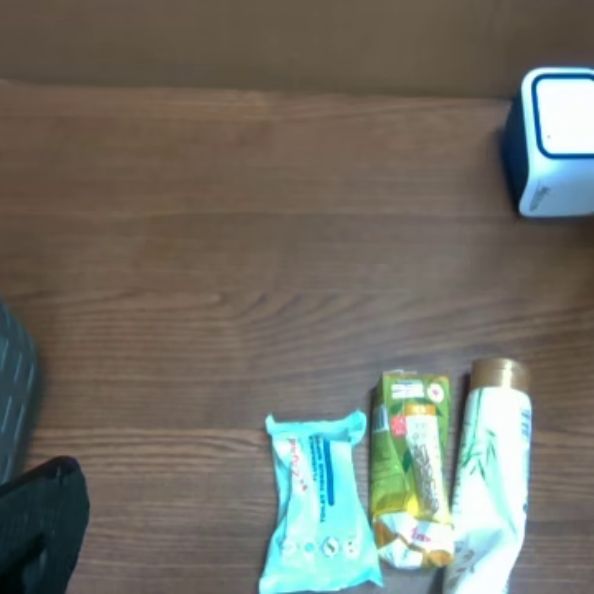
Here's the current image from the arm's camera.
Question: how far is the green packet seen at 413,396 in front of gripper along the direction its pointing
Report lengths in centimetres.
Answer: ~25.5 centimetres.

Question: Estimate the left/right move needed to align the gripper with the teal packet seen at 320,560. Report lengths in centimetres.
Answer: 2.6 centimetres to the left.

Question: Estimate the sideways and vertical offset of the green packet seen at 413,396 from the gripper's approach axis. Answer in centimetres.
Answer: 4.0 centimetres to the right and 16.9 centimetres down.

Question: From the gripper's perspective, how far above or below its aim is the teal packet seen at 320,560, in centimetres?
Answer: 25.0 centimetres down.

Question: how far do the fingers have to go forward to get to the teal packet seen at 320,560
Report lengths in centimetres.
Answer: ~17.9 centimetres.

